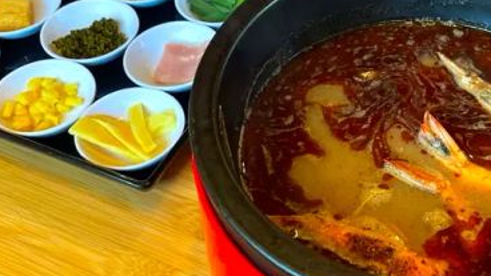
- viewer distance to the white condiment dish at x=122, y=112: 70.2 cm.
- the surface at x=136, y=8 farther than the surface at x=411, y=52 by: 14.4 cm.
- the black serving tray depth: 75.9 cm.
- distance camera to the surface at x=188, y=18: 75.8 cm.
